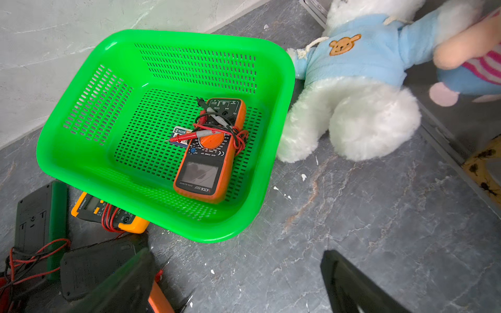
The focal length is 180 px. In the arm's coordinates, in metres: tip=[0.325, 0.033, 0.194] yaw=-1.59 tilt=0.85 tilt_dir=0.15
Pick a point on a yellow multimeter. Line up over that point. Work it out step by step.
Yellow multimeter: pixel (108, 214)
Spot straight below the gripper: (266, 239)
Gap right in the picture ≈ -0.231 m
Gap up in the picture ≈ 0.032 m
Picture right, in the arm's axes = (cos(yaw), sin(yaw)) = (cos(-1.59), sin(-1.59)) = (-0.019, -1.000)
Picture up, in the arm's axes = (-sin(yaw), cos(yaw)) = (1.000, -0.019)
Move = gap right × picture right + gap up × picture up = -0.231 × (-0.019, -1.000) + 0.032 × (1.000, -0.019) = (0.036, 0.230) m
New position = tip + move = (0.325, 0.033) + (0.036, 0.230) = (0.361, 0.263) m
Length of the move = √(0.036² + 0.230²) = 0.233 m
Already lined up (within 0.02 m)? 0.233 ≥ 0.02, so no
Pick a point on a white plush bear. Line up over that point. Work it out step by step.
White plush bear: pixel (352, 114)
Spot straight below the gripper: (266, 239)
Gap right in the picture ≈ 0.096 m
Gap up in the picture ≈ 0.110 m
Picture right, in the arm's axes = (cos(yaw), sin(yaw)) = (cos(-1.59), sin(-1.59)) = (-0.019, -1.000)
Picture up, in the arm's axes = (-sin(yaw), cos(yaw)) = (1.000, -0.019)
Move = gap right × picture right + gap up × picture up = 0.096 × (-0.019, -1.000) + 0.110 × (1.000, -0.019) = (0.108, -0.098) m
New position = tip + move = (0.325, 0.033) + (0.108, -0.098) = (0.433, -0.065) m
Length of the move = √(0.108² + (-0.098)²) = 0.146 m
Already lined up (within 0.02 m)? 0.146 ≥ 0.02, so no
